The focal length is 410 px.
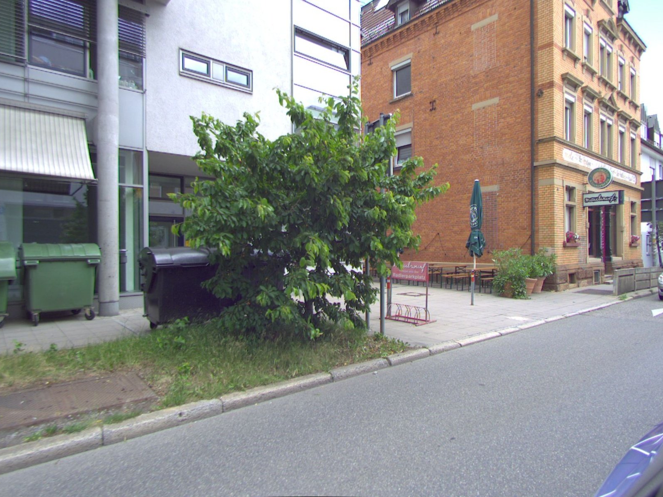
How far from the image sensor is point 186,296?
670 centimetres

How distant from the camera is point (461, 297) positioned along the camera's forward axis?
12229mm

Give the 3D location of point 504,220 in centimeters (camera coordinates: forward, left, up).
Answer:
(1595, -656, 101)

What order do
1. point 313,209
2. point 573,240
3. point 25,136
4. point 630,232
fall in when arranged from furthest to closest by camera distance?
1. point 630,232
2. point 573,240
3. point 25,136
4. point 313,209

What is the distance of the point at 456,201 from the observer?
17.5 meters

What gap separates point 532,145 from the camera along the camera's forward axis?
597 inches

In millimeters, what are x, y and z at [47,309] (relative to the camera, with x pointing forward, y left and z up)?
(7391, 5247, -1081)

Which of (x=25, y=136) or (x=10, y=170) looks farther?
(x=25, y=136)

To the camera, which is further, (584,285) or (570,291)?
(584,285)

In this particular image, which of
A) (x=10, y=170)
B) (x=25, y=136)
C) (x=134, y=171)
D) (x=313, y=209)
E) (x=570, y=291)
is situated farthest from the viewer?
(x=570, y=291)

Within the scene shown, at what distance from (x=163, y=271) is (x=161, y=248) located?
39 centimetres

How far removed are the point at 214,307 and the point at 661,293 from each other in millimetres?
15249

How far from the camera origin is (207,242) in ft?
16.1

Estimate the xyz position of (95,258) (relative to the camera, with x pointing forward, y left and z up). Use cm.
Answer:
(785, 462, -19)

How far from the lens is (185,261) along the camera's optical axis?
659 cm

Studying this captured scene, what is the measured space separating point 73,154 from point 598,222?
19269 mm

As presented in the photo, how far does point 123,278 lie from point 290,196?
589 cm

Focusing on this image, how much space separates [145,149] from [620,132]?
20.2 meters

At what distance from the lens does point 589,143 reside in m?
17.1

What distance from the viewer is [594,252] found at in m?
18.1

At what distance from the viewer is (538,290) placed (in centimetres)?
1431

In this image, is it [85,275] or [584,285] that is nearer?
[85,275]

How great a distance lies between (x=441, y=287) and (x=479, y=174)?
4910mm
